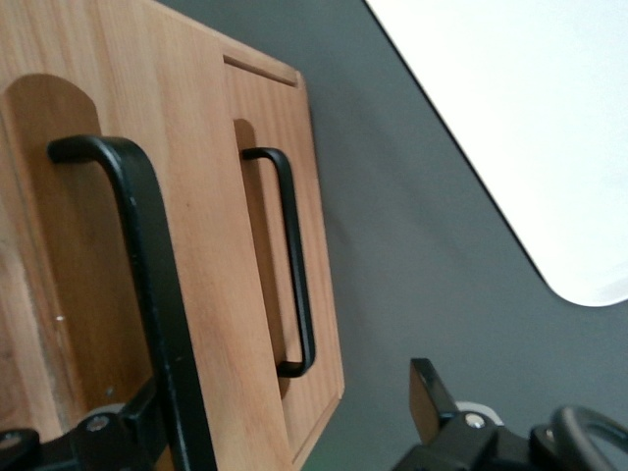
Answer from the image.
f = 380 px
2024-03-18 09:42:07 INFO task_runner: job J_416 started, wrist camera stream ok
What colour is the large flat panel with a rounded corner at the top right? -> It is white.
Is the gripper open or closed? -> The gripper is open, with its two jaws apart at the bottom of the view.
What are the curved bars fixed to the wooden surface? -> They are handles.
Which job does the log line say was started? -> The log line says job J_416 was started.
Is the thin black bar handle at 148,286 nearer than 20 cm to the camera or not? -> Yes.
